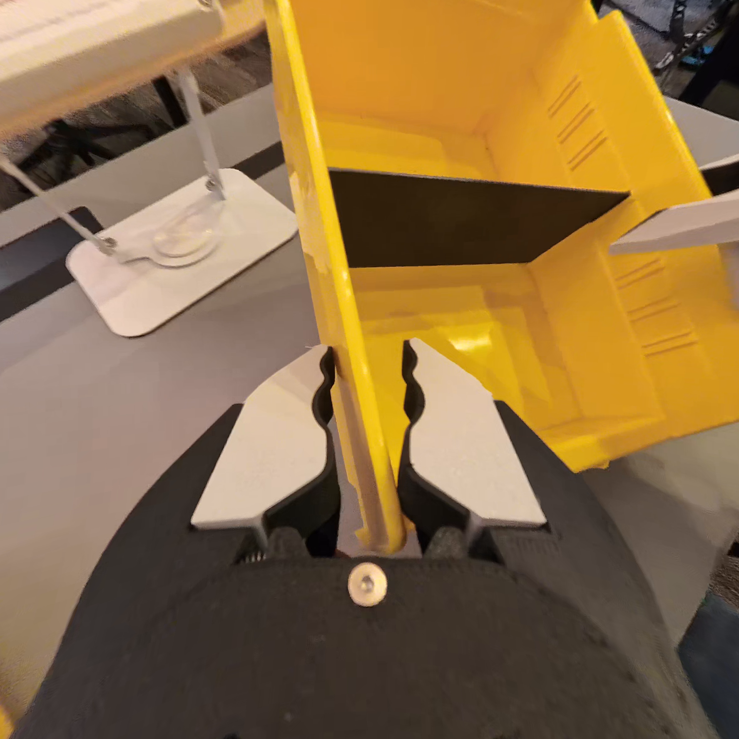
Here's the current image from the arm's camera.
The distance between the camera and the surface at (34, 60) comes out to 176mm.
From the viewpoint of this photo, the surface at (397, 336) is 198mm away.
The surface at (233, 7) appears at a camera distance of 229mm.
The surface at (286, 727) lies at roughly 37mm from the camera.
